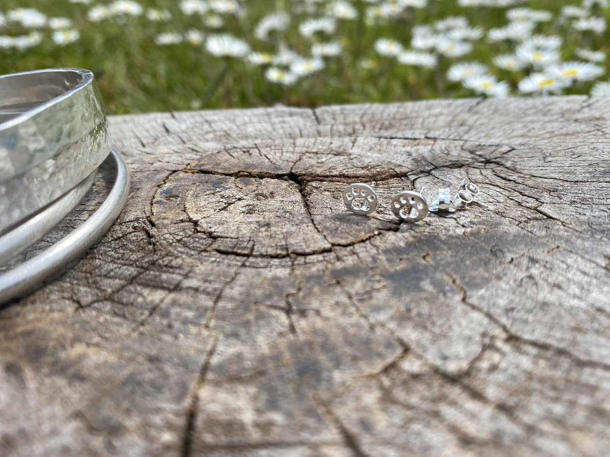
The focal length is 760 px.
From the camera's point of view, which is nearer: the daisy flower at (576, 71) or the round silver earring at (410, 206)?
the round silver earring
How far into the scene is pixel (341, 331), counting from the camera (inches)?
about 5.7 in
the depth at pixel (75, 302) (inches)?
about 6.0 in
How far does pixel (254, 326) lie from the point of view of this shot (inches)?
about 5.7 in
How far does pixel (374, 267) lie from the point of view of this shot (inches)?
about 6.2 in
